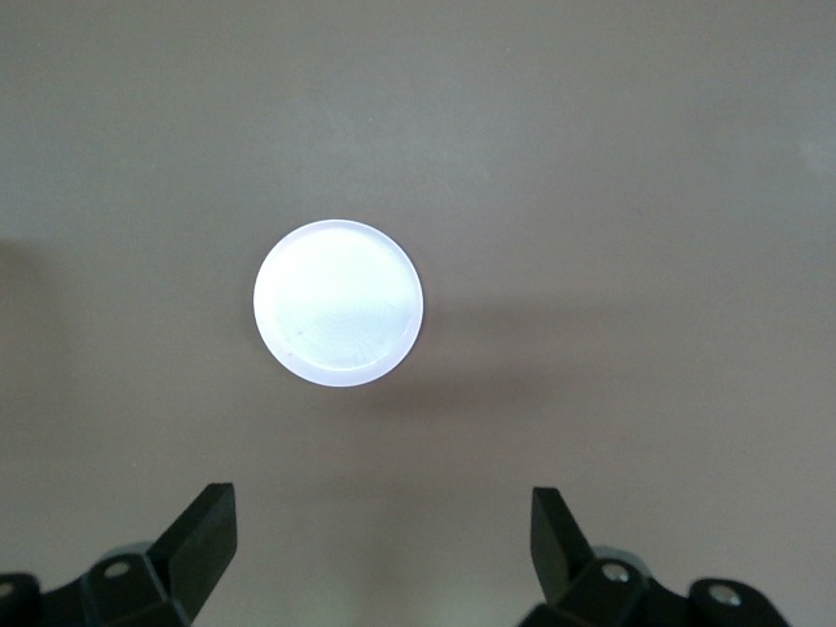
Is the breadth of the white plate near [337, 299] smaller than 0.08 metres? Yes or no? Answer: No
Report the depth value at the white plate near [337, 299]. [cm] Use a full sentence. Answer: The white plate near [337, 299] sits 55.8 centimetres from the camera.
